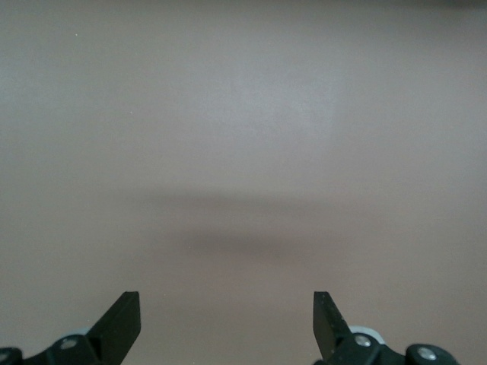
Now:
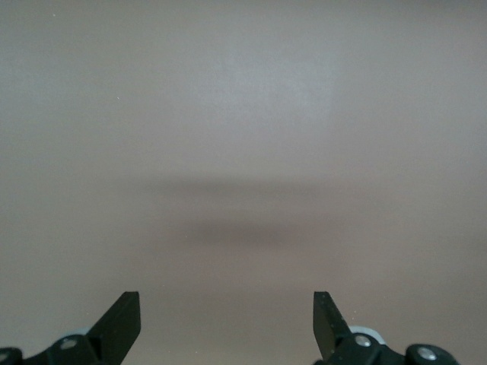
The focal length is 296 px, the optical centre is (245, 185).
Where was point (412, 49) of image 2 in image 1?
[409, 77]
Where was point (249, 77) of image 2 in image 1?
[255, 97]
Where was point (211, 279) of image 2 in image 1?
[211, 290]
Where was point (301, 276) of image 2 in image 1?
[299, 290]
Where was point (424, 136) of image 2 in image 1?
[420, 159]
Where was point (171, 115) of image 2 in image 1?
[180, 130]
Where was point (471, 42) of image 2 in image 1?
[463, 74]
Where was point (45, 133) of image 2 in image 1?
[58, 142]
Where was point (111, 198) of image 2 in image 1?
[118, 207]
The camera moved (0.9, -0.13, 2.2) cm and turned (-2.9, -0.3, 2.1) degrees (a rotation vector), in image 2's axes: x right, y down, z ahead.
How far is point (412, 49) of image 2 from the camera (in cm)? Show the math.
In image 1: (409, 77)
Lens distortion: small
With the camera's turn undone = (409, 77) rotated by (2.9, 0.3, -2.1) degrees = (410, 53)
Parallax in y = 53 - 49 = 4 px, too small to triangulate
Depth ~ 49.6 cm
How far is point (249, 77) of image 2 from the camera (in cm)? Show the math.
In image 1: (255, 97)
Lens distortion: small
With the camera's turn undone = (255, 97) rotated by (2.9, 0.3, -2.1) degrees = (253, 80)
Parallax in x = 253 - 249 = 4 px, too small to triangulate
Depth ~ 51.4 cm
